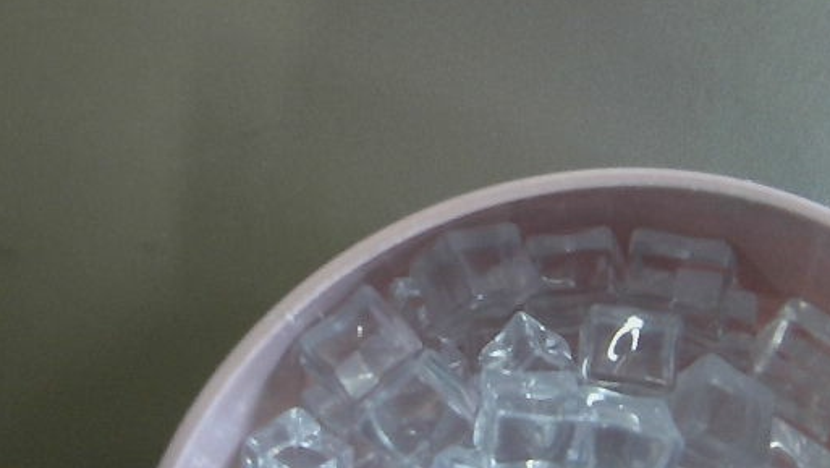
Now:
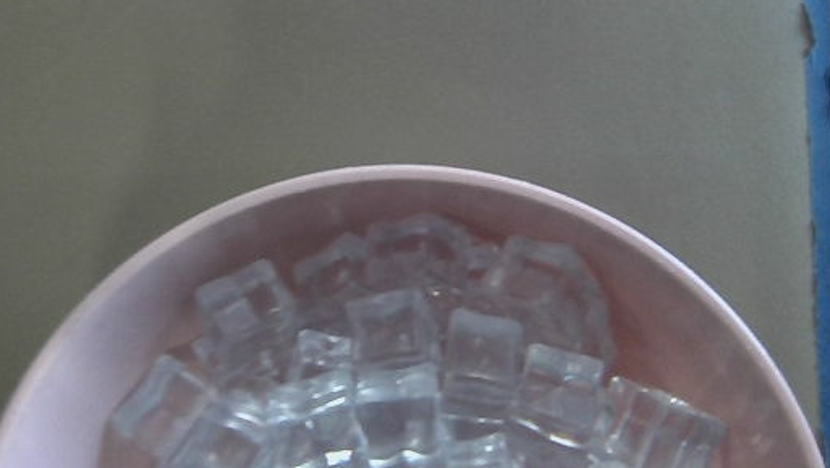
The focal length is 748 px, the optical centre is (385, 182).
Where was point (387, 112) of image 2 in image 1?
[648, 102]
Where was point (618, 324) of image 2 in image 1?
out of view
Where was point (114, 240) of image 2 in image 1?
[306, 128]
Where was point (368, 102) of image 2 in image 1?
[631, 84]
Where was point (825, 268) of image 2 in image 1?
out of view
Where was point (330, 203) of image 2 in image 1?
[679, 204]
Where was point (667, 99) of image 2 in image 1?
out of view
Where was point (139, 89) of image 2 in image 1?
out of view
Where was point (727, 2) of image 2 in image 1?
out of view
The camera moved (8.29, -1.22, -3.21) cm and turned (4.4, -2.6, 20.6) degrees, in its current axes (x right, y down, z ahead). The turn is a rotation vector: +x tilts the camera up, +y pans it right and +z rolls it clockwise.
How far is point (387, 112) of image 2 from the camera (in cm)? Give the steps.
Same point in image 1: (648, 102)
Lens distortion: small
Corrected for the turn = (648, 102) rotated by (-4.4, 2.6, -20.6) degrees = (648, 64)
Shift in x = 648 - 387 = 261 px
Pixels from centre = 648 - 385 = 263 px
Depth = (focal length * move right - pixels from centre * move ahead) / shift = (748 * 8.29 - 263 * (-3.21)) / 261 = (6200.92 - (-844.23)) / 261 = 7045.15 / 261 = 27.0 cm
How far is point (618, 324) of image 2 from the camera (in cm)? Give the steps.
Same point in image 1: out of view, so can't triangulate
Depth by eye ≈ 20.9 cm
